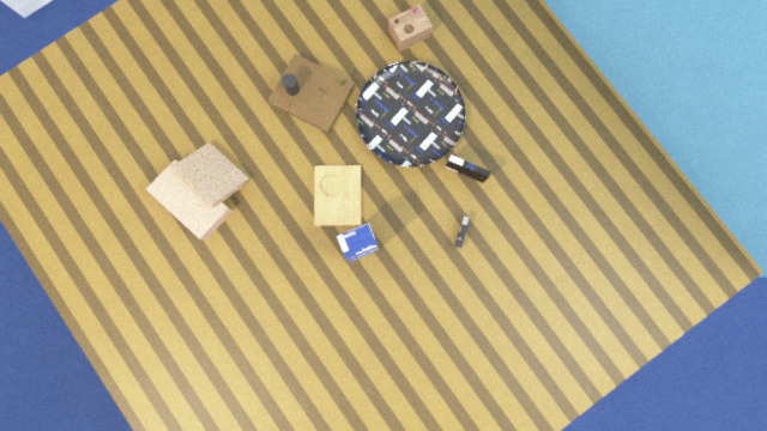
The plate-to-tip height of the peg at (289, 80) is 41 mm.
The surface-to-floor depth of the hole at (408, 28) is 13 mm.
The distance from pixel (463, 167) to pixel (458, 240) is 129 mm.
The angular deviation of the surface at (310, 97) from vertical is 90 deg.
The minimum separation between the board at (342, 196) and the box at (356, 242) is 17 mm.
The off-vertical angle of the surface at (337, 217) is 90 deg.
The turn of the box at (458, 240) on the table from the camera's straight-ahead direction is 15 deg.
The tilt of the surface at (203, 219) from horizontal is 0 deg.
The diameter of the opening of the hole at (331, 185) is 42 mm.
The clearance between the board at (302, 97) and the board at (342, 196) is 62 mm.
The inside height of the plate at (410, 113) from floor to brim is 15 mm.
